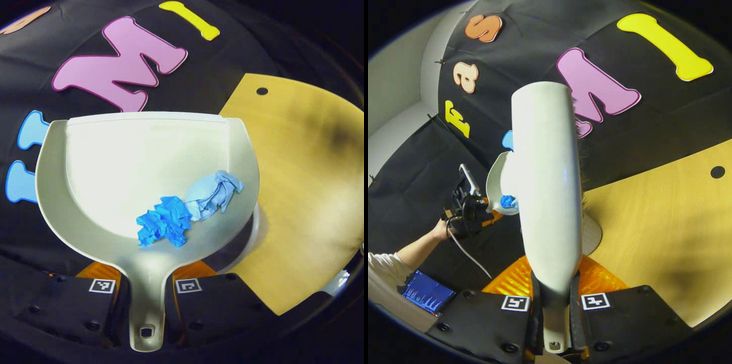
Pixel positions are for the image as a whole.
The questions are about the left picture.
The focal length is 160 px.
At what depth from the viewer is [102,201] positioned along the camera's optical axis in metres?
0.121

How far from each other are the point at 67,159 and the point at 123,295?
132 millimetres

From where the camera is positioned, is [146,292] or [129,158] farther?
[129,158]

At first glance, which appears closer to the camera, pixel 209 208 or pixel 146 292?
pixel 146 292

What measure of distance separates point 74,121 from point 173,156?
0.330 ft

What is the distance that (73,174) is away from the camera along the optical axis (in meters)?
0.115

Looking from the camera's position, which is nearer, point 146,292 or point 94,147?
point 146,292

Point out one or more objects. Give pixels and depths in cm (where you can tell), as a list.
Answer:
- desktop (307, 202)
- dustpan (145, 171): 13.1 cm

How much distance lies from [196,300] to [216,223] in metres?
0.077

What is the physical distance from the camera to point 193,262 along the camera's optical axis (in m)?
0.099

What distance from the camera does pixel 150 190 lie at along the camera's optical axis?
13.2cm

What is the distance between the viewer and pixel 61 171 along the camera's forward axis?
0.109m

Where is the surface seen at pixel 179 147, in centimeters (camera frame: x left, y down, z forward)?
(0.1, -3.4, 13.7)

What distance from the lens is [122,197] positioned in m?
0.125

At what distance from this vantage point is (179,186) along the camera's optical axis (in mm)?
138

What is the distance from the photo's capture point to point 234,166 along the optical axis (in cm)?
14.4

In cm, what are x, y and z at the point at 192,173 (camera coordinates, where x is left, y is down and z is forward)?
(-0.9, -0.8, 14.1)

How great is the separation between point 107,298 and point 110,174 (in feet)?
0.347
